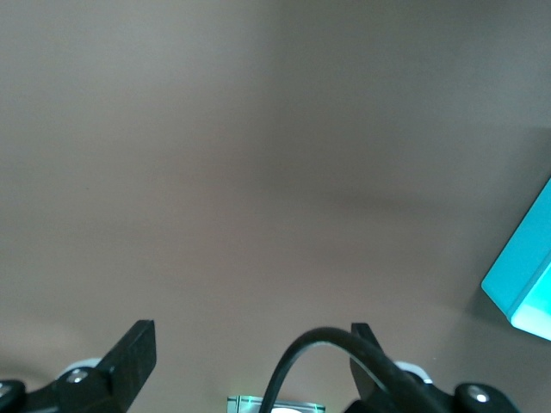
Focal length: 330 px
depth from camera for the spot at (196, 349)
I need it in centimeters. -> approx. 59.1 cm
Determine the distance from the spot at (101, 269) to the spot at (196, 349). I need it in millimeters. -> approx. 216 mm
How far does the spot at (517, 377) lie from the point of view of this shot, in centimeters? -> approx. 59.0 cm
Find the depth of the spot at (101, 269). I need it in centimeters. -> approx. 55.6 cm
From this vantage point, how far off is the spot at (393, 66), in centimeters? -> approx. 46.1 cm
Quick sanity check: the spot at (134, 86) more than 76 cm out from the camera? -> no
